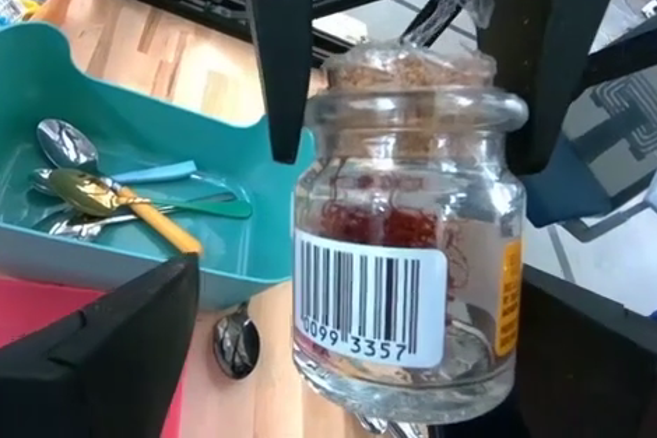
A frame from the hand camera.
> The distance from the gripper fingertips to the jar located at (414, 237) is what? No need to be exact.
Something like 0.05 m.
